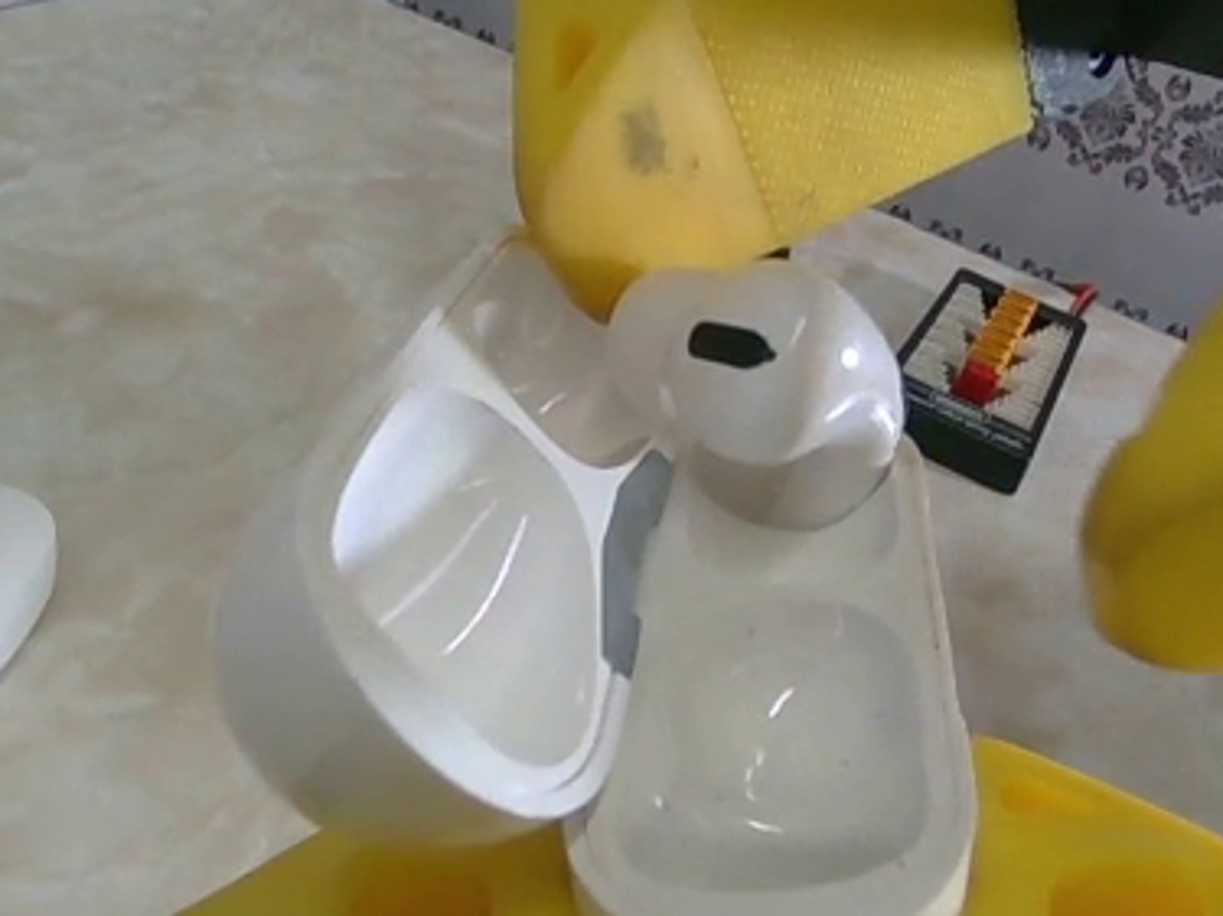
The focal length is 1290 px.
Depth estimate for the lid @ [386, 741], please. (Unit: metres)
0.056 metres
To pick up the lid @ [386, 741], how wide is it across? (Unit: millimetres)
22 millimetres
